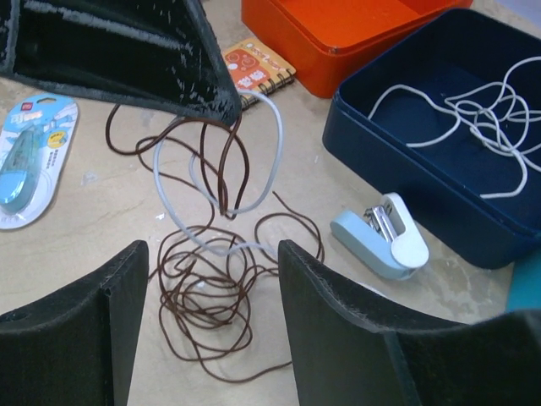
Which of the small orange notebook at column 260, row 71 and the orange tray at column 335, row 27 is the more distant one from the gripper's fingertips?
The orange tray.
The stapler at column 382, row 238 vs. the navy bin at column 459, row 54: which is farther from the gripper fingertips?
The navy bin.
